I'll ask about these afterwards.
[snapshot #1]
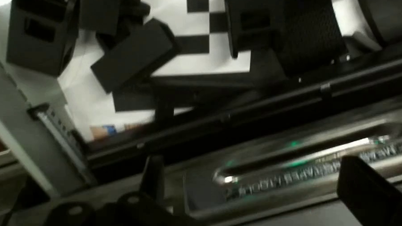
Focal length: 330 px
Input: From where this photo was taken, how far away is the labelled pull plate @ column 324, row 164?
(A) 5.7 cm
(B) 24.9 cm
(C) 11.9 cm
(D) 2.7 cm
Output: (B) 24.9 cm
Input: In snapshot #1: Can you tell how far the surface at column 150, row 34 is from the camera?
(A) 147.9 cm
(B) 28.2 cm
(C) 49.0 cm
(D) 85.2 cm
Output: (B) 28.2 cm
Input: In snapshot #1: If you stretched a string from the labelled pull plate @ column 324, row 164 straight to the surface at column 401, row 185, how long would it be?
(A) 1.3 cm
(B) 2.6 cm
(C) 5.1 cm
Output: (C) 5.1 cm
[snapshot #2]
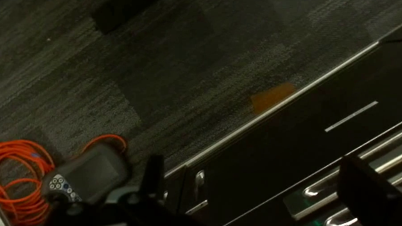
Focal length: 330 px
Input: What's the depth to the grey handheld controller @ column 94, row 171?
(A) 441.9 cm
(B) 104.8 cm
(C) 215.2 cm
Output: (B) 104.8 cm
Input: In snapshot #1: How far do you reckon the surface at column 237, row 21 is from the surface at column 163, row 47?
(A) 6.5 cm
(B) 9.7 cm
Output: (A) 6.5 cm
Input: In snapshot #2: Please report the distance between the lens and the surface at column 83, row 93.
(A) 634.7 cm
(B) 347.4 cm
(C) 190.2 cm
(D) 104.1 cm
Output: (D) 104.1 cm
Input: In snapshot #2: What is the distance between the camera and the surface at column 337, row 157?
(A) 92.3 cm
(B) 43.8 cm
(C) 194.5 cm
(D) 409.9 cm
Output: (B) 43.8 cm
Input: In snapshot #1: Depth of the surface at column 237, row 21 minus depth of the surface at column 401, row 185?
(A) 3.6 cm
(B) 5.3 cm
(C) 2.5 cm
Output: (B) 5.3 cm
